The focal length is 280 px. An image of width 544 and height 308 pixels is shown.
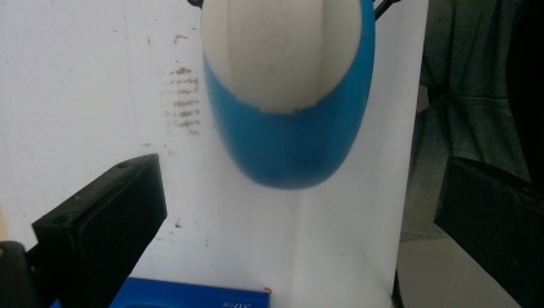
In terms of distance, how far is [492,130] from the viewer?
1.186ft

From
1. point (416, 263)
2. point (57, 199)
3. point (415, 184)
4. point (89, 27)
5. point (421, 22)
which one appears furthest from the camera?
point (416, 263)

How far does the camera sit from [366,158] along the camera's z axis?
0.29 m

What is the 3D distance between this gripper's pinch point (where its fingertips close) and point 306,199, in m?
0.20

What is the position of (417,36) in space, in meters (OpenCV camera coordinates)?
(0.137, -0.111, 0.262)

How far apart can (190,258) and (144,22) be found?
276mm

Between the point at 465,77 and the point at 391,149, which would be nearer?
the point at 391,149

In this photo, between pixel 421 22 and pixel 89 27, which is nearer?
pixel 421 22

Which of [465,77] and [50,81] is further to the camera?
[465,77]

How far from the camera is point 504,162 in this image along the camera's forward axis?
1.187 ft

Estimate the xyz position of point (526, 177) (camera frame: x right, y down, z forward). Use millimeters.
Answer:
(324, 30, 352)

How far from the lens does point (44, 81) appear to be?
1.046ft

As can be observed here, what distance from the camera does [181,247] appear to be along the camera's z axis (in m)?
0.34

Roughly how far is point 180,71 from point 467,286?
1.14m

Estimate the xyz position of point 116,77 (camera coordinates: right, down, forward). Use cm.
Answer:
(-17.3, -8.5, 30.7)

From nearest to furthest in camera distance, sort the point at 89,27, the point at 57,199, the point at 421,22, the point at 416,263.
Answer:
the point at 421,22 → the point at 89,27 → the point at 57,199 → the point at 416,263

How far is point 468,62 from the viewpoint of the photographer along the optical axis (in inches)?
14.11

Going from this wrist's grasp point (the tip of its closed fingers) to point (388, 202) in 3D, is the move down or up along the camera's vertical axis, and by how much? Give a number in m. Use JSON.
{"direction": "down", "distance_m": 0.044}

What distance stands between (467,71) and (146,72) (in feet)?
1.31

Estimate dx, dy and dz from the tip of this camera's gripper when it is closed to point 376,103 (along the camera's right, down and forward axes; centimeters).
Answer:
(9.5, -5.9, 16.6)

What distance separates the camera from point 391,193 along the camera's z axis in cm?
29.7

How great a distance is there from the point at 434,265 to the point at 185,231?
0.92 meters

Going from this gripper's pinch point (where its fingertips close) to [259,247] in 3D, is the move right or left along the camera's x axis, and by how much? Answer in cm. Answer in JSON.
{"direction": "left", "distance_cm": 2.4}

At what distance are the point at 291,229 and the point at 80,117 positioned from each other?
27.9 centimetres

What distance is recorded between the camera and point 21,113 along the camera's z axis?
1.089 feet

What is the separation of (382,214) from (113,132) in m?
0.32

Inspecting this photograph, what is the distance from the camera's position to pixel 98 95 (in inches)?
12.38
